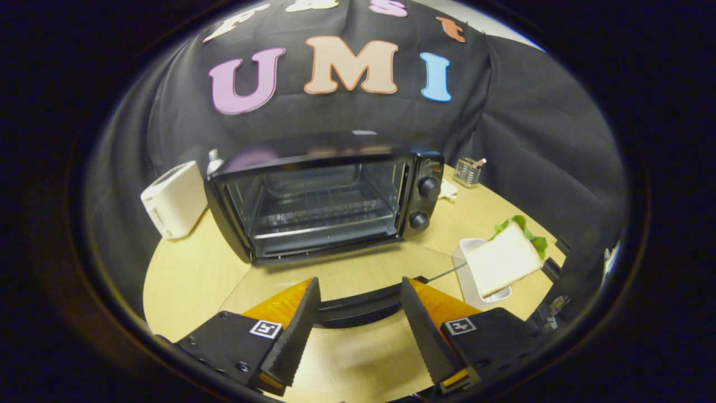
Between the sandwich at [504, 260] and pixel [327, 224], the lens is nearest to the sandwich at [504, 260].
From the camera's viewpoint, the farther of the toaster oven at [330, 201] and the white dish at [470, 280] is the toaster oven.
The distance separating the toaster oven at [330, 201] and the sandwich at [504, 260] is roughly 0.341 m.
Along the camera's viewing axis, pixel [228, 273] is 0.242 m out.
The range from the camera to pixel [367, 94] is 0.536 m.
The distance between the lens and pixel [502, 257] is 0.209 m.
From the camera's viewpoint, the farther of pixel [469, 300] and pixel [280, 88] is pixel [280, 88].
